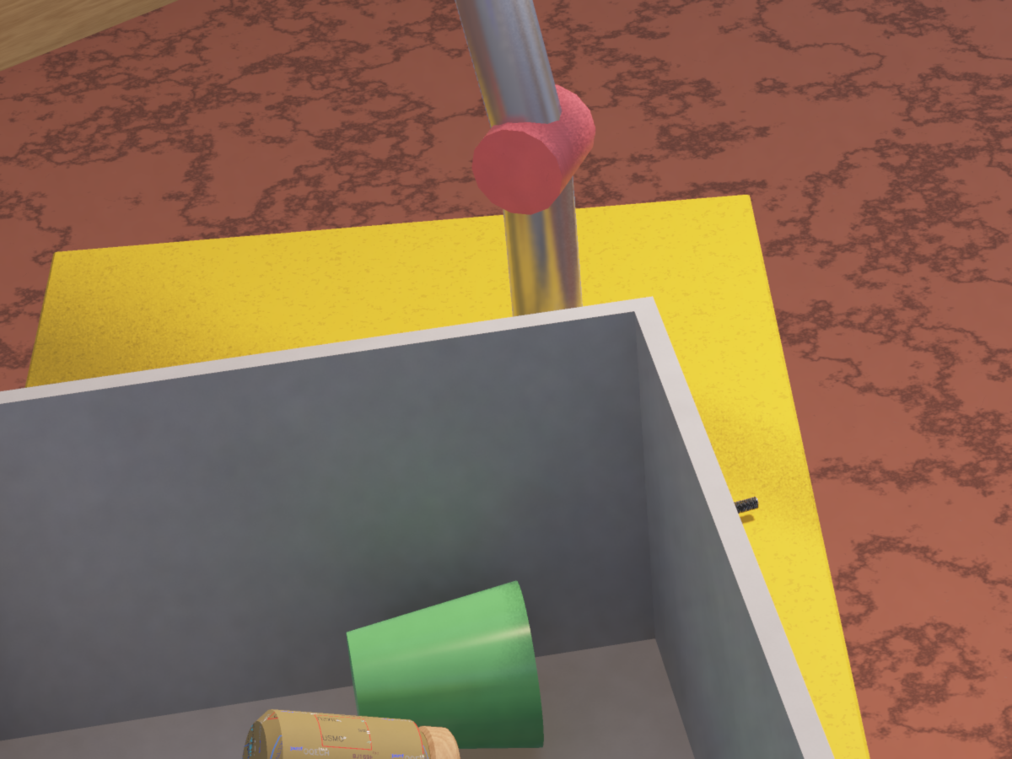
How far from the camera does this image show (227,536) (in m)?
1.545

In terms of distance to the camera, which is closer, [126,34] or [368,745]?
[368,745]

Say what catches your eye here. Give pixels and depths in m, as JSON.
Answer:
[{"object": "cup", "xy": [454, 670], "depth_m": 1.498}]

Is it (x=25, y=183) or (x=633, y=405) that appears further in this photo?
(x=25, y=183)

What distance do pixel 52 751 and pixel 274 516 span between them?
0.611 feet

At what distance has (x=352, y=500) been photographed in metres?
1.545

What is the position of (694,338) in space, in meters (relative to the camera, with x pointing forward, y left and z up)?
(1.902, -0.125, 0.027)

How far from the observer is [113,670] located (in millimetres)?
1579

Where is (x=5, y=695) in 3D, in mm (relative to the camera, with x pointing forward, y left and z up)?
(1577, 276, -174)

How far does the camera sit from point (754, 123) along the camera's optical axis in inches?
146.87

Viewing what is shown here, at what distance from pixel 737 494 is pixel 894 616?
111.3 cm

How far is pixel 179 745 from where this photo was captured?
1577 mm

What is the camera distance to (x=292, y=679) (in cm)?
160.1

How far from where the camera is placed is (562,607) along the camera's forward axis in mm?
1603

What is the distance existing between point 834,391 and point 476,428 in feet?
5.518

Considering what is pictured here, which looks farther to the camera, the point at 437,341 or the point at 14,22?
the point at 14,22

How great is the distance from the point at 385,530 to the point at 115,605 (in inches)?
6.01

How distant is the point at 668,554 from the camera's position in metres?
1.518
